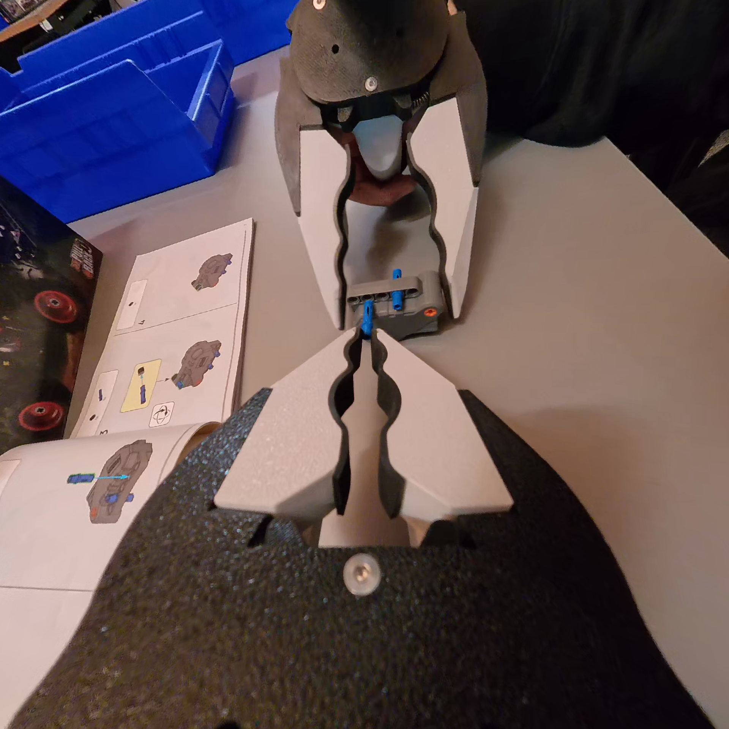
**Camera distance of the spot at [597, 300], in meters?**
About 0.168 m.

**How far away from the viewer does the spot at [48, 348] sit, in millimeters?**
Maybe 233 mm.

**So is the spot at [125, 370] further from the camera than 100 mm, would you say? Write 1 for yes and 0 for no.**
1

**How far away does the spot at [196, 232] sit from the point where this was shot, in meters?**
Around 0.296 m.

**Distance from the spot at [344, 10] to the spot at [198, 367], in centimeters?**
Best guess: 21.0 cm.

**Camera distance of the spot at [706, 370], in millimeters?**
About 141 mm from the camera.

